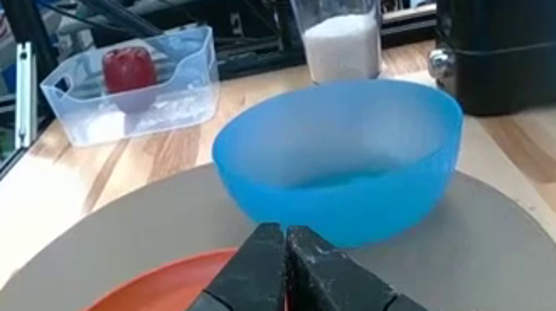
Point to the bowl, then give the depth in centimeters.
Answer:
(337, 160), 46.3 centimeters

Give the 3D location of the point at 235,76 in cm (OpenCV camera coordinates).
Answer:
(-6.2, -11.1, 76.7)

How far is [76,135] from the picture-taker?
0.636 m

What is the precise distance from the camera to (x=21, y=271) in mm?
417

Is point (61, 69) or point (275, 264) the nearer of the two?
point (275, 264)

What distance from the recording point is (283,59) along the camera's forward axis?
2.479ft

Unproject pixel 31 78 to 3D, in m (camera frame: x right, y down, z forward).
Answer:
(-0.334, -0.105, 0.714)

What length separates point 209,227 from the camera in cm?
42.5

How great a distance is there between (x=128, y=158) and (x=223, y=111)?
13.1 centimetres

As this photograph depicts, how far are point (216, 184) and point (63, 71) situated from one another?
314mm

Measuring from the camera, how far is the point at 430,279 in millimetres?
330

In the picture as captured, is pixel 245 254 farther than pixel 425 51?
No

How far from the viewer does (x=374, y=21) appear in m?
0.509

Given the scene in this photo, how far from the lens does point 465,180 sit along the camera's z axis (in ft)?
1.376

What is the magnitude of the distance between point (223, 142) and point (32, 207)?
235 millimetres

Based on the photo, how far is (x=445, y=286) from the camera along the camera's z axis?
324 mm

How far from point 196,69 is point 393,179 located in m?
0.345

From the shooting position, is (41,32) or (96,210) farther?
(41,32)
